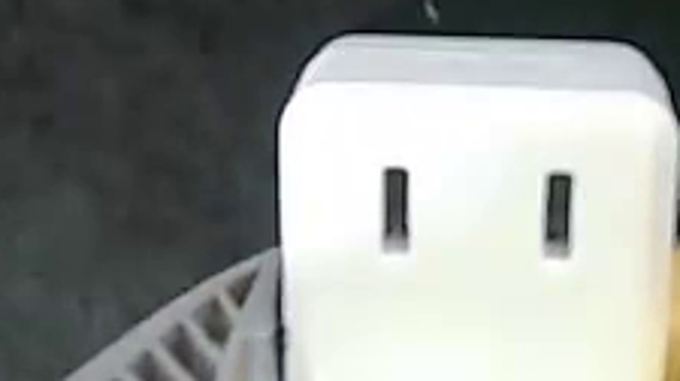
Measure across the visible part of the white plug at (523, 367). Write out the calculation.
Physical size ≈ 3.0 cm
Opposite edges: (285, 367), (663, 367)
Size in pixels = 663 - 285 = 378 px
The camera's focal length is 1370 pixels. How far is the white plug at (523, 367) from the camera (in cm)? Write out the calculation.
Depth = focal length × physical size / size in pixels = 1370 × 3.0 / 378 = 10.9 cm
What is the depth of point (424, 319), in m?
0.109
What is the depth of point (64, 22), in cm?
12.6
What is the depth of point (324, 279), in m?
0.109
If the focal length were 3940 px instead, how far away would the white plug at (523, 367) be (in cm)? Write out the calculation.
Depth = focal length × physical size / size in pixels = 3940 × 3.0 / 378 = 31.3 cm
